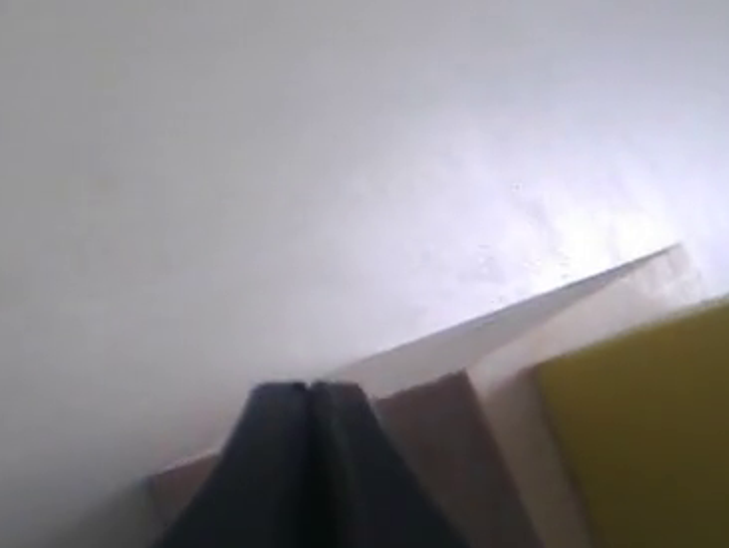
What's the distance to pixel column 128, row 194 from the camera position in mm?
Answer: About 201 mm
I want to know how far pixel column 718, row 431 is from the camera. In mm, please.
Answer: About 125 mm
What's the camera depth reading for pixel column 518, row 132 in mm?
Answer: About 327 mm
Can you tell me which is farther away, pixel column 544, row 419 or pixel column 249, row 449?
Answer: Pixel column 544, row 419
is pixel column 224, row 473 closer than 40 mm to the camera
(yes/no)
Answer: No
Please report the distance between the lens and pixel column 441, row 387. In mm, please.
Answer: About 134 mm
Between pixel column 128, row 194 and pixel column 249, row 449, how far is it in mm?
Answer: About 115 mm
